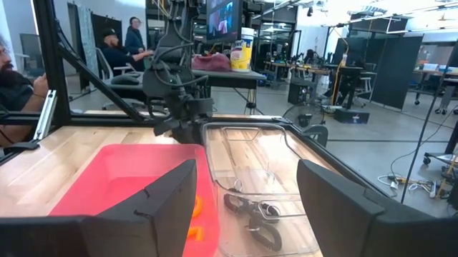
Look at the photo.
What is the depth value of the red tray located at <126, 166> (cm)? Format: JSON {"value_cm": 44.3}
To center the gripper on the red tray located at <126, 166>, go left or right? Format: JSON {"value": "left"}
